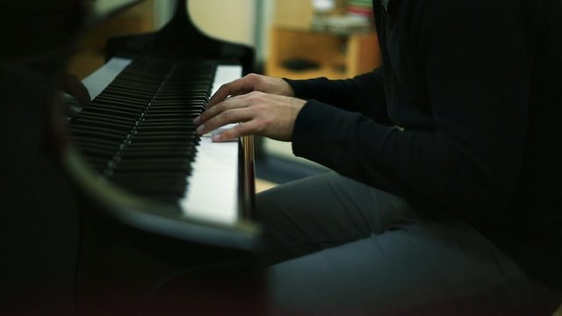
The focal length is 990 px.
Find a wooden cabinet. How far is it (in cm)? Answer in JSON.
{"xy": [320, 53], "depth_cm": 427.8}
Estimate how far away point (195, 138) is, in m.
1.837
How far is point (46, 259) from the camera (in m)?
2.304
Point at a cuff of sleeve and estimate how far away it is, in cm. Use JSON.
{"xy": [314, 132], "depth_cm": 170.7}
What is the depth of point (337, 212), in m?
2.104
